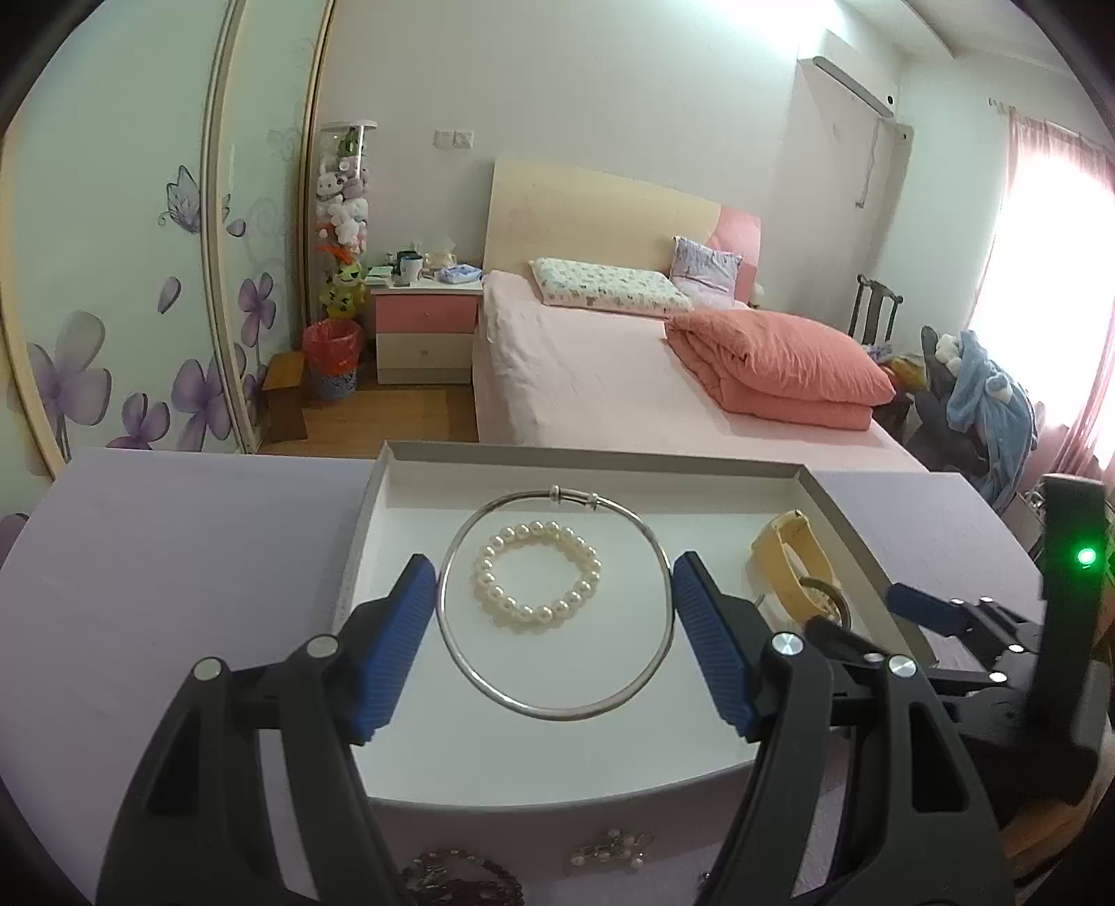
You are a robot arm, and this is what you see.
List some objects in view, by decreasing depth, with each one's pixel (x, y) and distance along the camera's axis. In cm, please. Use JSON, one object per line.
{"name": "pink and white nightstand", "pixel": [424, 329], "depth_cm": 167.3}
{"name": "white floral pillow", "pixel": [561, 282], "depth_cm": 158.6}
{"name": "red trash bin", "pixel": [332, 348], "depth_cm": 148.7}
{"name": "wooden stool", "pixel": [282, 385], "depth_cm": 128.3}
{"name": "bed", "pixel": [548, 376], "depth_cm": 111.2}
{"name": "pink folded quilt", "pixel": [764, 364], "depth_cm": 102.6}
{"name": "white pearl bracelet", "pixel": [575, 548], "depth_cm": 25.0}
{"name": "white rectangular tray", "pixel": [444, 743], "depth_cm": 14.6}

